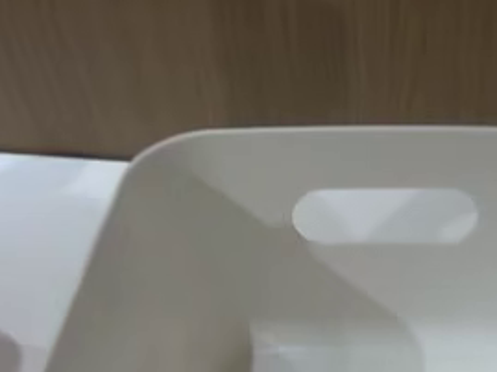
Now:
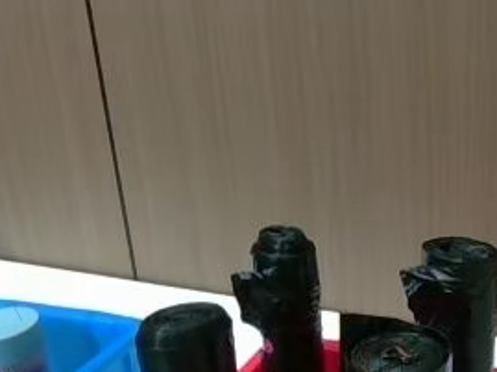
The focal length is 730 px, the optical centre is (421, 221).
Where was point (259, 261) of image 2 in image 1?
out of view
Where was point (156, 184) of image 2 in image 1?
out of view
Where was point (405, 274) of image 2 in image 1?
out of view
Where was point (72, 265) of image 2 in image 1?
out of view
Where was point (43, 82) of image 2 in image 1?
out of view
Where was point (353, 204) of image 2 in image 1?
out of view
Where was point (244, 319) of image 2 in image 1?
out of view
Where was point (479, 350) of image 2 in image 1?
out of view
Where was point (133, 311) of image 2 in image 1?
out of view
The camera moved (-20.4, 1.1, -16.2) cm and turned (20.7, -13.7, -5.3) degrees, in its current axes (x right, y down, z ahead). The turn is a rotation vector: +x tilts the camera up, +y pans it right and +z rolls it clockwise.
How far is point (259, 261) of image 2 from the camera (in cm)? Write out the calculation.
In image 1: out of view, so can't triangulate
Depth ≈ 44.9 cm
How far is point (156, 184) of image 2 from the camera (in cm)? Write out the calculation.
In image 1: out of view, so can't triangulate
Depth ≈ 72.1 cm
